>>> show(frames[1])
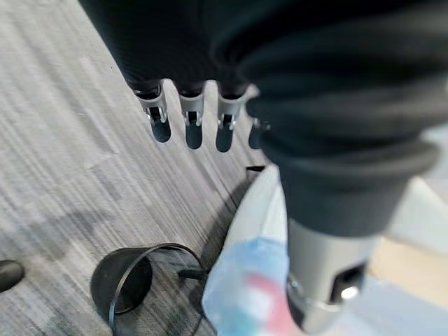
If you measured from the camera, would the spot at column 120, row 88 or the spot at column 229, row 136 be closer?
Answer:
The spot at column 229, row 136
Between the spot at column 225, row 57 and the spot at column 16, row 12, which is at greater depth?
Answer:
The spot at column 16, row 12
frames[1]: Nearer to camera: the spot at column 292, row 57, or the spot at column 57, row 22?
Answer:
The spot at column 292, row 57
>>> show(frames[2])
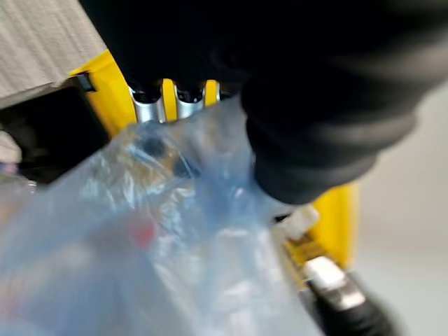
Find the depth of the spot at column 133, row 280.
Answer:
8.8 cm
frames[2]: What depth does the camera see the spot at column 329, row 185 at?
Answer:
6.5 cm
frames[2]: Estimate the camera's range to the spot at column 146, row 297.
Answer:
8.5 cm
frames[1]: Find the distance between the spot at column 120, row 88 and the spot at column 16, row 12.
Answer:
27.1 cm
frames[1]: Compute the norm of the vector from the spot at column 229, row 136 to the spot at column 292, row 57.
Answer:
12.9 cm
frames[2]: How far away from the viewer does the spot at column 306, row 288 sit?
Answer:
15.6 cm
